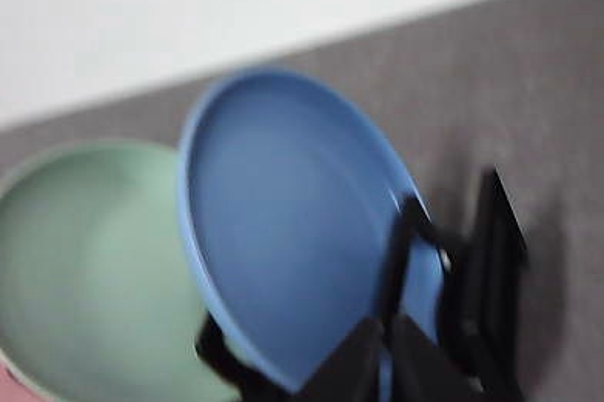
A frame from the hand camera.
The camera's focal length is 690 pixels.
how much distance between gripper fingers and the blue plate at (x=285, y=213)
Options: 46.0 cm | 77.1 cm | 129.3 cm | 27.4 cm
Answer: 27.4 cm
